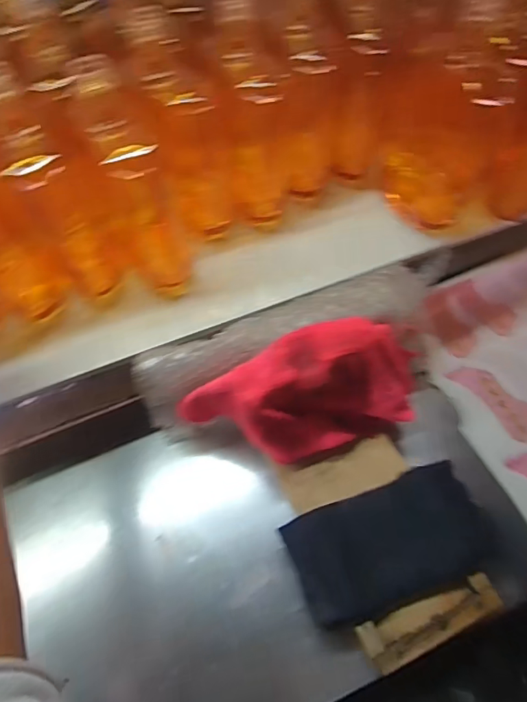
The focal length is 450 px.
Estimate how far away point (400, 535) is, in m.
0.40
